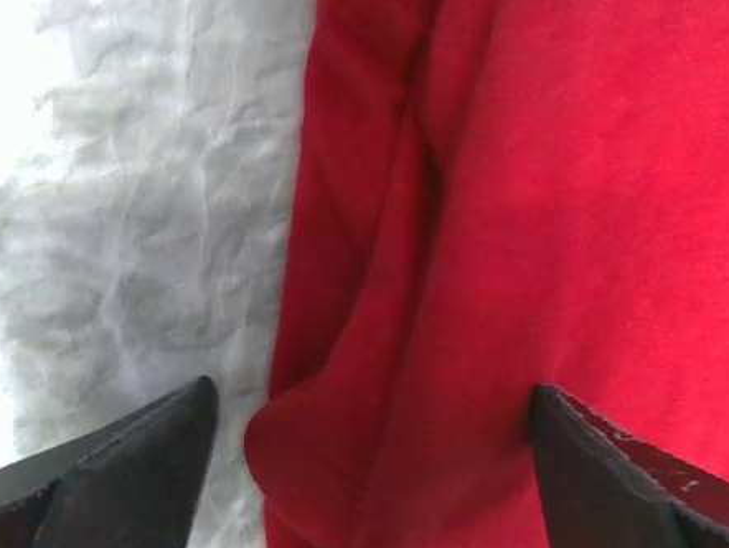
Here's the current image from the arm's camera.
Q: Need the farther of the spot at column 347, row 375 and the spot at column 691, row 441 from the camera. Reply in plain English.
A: It would be the spot at column 691, row 441.
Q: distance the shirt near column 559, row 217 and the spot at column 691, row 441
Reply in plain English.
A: Looks like 3.7 inches.
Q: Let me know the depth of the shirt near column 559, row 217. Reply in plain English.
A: 5.8 inches from the camera.
